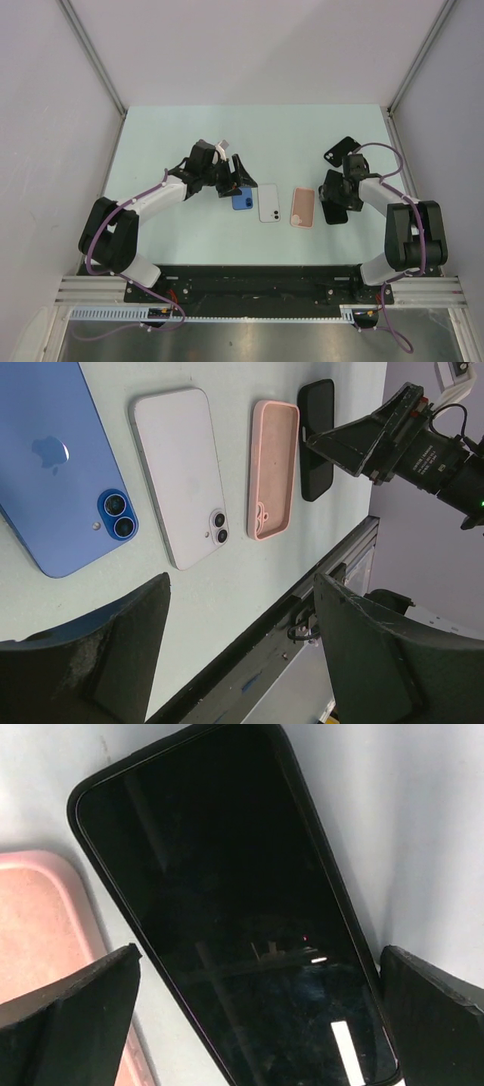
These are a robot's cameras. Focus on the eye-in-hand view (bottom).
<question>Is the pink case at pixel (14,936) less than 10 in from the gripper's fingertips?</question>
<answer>yes</answer>
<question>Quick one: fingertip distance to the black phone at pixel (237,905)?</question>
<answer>Looks like 0.8 in.</answer>
